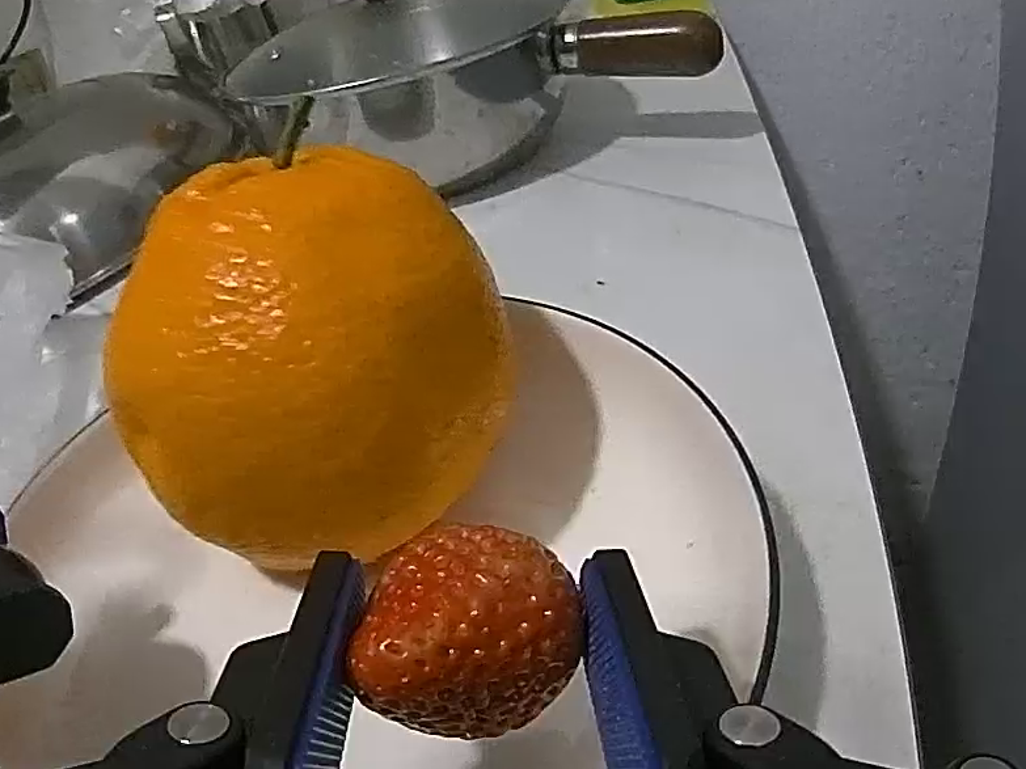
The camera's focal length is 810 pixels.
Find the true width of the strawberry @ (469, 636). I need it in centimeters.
3.0
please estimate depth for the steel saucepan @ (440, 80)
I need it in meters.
0.305
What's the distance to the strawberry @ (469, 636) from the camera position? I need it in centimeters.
10.0
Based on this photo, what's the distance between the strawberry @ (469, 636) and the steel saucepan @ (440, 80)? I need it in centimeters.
25.2
